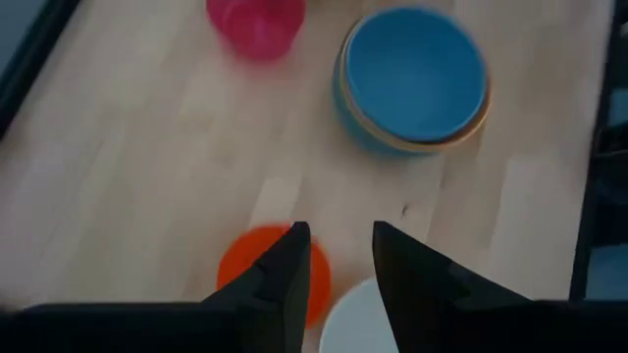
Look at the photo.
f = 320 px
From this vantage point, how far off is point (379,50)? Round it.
The camera is 14 in from point (379,50).
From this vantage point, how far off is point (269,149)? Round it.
The camera is 16 in from point (269,149).
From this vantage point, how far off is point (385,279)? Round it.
The camera is 4 in from point (385,279).
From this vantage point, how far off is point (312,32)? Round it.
The camera is 17 in from point (312,32).
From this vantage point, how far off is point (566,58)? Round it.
The camera is 19 in from point (566,58).
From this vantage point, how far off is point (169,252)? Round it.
The camera is 14 in from point (169,252).
